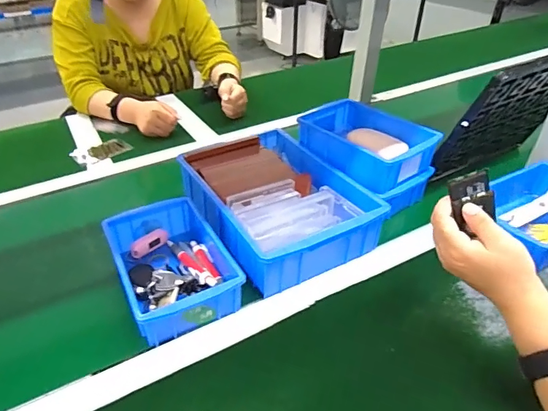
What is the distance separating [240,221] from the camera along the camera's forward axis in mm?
534

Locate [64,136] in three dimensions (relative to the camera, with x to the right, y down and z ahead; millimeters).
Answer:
(-444, -146, 847)

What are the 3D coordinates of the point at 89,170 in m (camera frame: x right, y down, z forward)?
(-0.351, -0.066, 0.766)

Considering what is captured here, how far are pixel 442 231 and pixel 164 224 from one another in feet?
1.247

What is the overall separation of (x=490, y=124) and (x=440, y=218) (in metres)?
0.334

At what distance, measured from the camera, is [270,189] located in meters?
0.597

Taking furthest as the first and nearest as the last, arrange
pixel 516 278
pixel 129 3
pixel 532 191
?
pixel 129 3 → pixel 532 191 → pixel 516 278

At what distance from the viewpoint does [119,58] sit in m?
1.046

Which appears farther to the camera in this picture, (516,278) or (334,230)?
(334,230)

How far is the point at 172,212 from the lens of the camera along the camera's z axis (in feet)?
2.019

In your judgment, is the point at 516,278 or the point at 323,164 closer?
the point at 516,278

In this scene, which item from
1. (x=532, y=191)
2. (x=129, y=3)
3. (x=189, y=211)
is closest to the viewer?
(x=189, y=211)

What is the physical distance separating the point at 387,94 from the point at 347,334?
2.457ft

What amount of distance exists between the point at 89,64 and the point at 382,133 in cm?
70.1

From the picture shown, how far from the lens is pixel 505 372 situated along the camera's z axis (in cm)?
44.4

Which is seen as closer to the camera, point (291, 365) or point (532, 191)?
point (291, 365)

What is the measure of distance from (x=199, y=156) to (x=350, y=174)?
0.808 feet

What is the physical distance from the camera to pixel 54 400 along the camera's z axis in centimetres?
42.3

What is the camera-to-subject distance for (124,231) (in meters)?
0.580

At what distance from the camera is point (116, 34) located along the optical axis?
3.370 feet

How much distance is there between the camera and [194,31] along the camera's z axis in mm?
1106

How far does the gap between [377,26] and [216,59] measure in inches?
16.07

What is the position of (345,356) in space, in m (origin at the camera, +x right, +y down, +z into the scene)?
(0.079, 0.168, 0.471)
